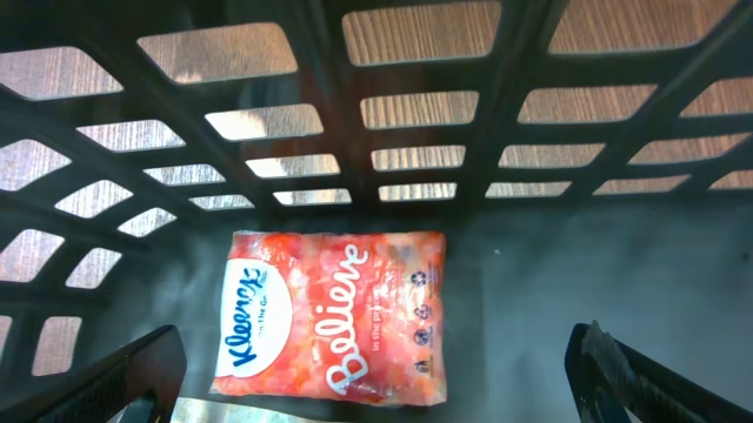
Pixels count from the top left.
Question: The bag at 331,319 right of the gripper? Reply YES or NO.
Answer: NO

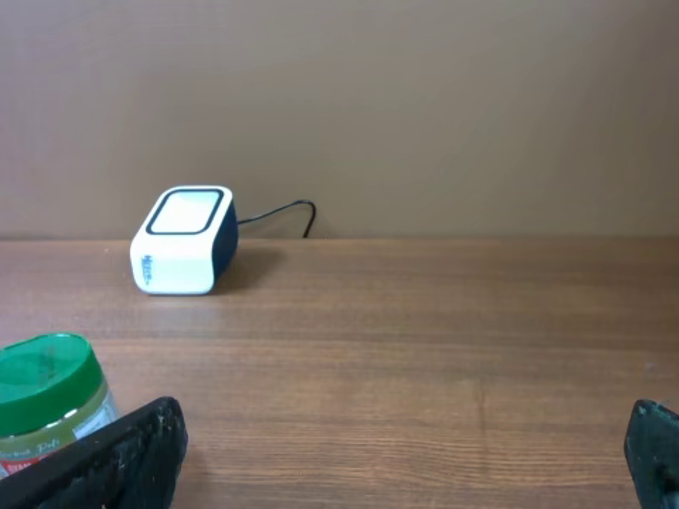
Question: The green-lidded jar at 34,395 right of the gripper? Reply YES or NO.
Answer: NO

